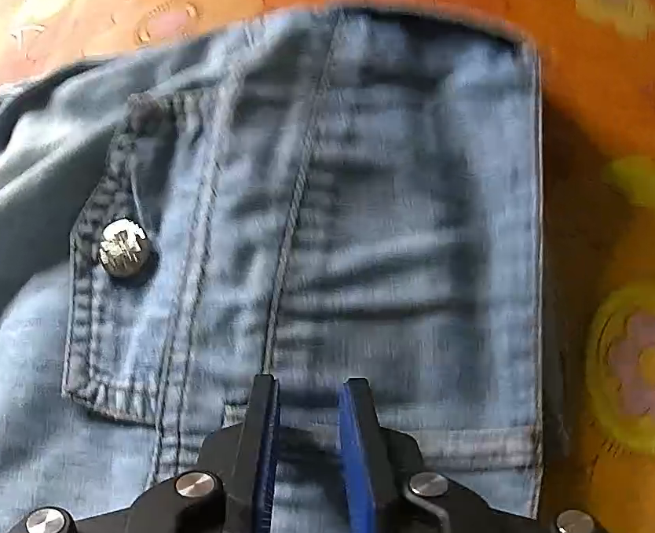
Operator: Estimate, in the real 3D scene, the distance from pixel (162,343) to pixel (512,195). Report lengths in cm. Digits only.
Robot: 11.5
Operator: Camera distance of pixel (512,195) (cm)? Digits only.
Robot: 14.6
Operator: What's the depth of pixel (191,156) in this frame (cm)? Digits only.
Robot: 15.5
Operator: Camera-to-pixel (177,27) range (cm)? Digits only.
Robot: 23.5
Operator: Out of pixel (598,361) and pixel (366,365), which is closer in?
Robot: pixel (366,365)
